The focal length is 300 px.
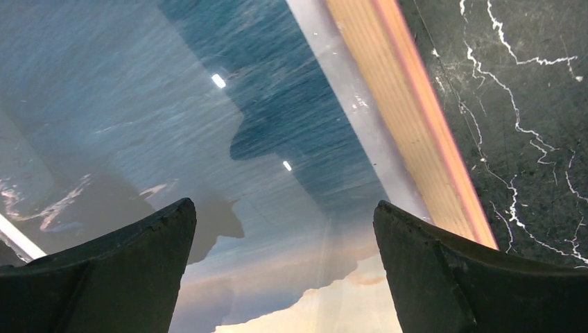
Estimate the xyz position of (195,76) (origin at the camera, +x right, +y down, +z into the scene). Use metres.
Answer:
(-0.047, -0.047, 0.150)

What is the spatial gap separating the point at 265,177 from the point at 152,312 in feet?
0.290

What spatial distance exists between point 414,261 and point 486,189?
3.19 inches

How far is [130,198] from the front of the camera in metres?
0.199

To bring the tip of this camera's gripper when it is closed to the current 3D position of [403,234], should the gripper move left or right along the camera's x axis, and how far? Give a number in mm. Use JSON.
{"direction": "right", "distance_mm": 46}

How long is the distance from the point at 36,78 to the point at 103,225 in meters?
0.106

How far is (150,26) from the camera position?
142mm

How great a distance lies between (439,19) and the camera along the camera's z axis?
0.398ft

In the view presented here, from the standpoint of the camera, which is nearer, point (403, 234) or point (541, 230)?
point (403, 234)

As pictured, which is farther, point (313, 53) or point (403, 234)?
point (313, 53)

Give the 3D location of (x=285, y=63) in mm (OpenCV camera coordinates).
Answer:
(-2, -49, 139)

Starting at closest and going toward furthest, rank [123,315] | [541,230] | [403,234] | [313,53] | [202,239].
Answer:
1. [123,315]
2. [403,234]
3. [313,53]
4. [541,230]
5. [202,239]

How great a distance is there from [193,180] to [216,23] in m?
0.090

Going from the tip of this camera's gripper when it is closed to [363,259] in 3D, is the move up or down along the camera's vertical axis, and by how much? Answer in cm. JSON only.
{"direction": "down", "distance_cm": 3.8}

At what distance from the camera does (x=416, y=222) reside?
109mm

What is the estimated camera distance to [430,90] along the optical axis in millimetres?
134

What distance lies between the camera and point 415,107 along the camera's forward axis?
0.138 meters

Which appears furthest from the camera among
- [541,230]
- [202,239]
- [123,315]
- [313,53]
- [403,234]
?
[202,239]

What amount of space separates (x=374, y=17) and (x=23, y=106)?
206mm

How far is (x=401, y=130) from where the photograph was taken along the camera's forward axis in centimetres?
14.4

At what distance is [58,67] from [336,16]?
151 mm

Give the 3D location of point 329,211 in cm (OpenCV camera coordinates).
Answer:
(2.3, 2.5, 17.4)

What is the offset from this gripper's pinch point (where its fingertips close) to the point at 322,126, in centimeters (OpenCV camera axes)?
(1.9, -3.9, 0.1)

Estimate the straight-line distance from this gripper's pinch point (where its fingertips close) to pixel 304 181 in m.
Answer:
0.024

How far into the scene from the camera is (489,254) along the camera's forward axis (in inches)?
3.18

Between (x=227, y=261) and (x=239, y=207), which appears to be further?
(x=227, y=261)

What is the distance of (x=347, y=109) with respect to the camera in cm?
14.4
